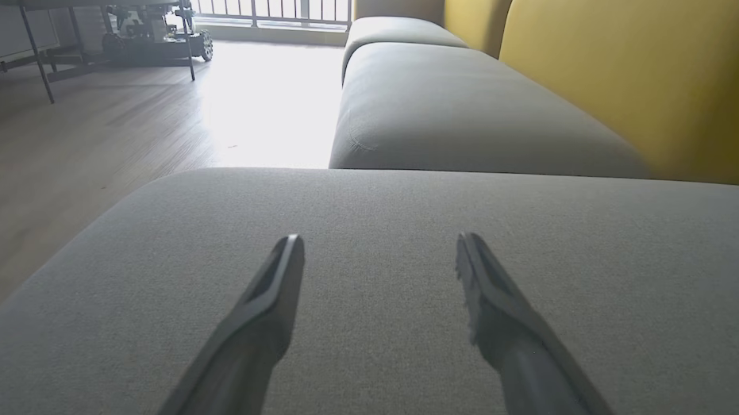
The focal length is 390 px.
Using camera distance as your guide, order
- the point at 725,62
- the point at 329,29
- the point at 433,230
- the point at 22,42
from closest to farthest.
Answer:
1. the point at 433,230
2. the point at 725,62
3. the point at 22,42
4. the point at 329,29

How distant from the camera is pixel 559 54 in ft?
3.55

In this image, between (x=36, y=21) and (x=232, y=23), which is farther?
(x=232, y=23)

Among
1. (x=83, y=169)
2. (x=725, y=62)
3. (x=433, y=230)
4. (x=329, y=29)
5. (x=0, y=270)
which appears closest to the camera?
(x=433, y=230)

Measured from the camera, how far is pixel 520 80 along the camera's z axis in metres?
1.04

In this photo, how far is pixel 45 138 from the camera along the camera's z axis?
1.44 metres

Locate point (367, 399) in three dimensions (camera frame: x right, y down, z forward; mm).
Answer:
(-1, 106, 211)

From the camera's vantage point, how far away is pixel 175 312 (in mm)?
261

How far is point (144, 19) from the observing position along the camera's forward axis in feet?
8.37

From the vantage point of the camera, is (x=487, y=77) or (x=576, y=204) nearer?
(x=576, y=204)

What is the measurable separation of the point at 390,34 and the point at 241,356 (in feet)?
6.18

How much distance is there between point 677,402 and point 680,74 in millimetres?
675

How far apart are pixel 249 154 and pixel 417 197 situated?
3.705 feet

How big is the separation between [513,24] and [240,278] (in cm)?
150.9

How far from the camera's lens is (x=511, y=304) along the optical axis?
0.253 ft

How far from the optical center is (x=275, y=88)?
87.09 inches

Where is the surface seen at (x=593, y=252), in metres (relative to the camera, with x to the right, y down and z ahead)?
(0.190, 0.038, 0.322)

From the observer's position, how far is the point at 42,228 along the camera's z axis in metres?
0.96

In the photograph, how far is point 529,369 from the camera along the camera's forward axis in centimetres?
6.6

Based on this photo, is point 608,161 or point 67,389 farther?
point 608,161

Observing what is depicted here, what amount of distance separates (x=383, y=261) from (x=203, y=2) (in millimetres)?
4112

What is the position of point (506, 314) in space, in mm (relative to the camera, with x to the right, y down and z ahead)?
(26, 21, 74)

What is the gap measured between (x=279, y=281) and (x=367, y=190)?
0.34 m
